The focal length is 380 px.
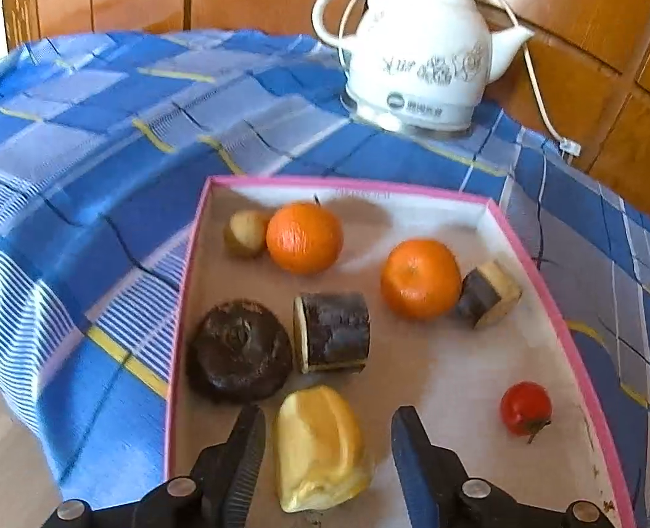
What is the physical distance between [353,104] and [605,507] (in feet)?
1.350

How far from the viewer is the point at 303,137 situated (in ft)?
1.081

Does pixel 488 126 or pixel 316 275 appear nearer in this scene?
pixel 316 275

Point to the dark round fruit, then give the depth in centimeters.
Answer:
(240, 350), 14.4 centimeters

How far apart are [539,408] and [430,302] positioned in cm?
7.4

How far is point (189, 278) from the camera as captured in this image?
0.164 meters

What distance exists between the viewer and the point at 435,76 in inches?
12.73

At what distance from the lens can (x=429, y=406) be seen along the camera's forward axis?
0.528 feet

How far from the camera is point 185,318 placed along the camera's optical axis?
15.0 cm

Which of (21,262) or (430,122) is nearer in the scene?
(21,262)

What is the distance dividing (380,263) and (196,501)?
0.572ft

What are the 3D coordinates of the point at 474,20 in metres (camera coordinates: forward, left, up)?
(0.305, -0.148, 0.253)

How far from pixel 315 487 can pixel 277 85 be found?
0.407m

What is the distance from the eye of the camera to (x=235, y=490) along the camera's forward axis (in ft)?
0.226

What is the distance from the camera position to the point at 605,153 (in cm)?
43.0

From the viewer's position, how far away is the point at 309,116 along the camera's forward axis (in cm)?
35.9

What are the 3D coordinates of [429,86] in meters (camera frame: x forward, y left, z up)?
(0.333, -0.100, 0.176)

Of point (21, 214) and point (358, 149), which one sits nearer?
point (21, 214)

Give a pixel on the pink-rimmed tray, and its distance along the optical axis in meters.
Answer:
(452, 379), 0.173 meters
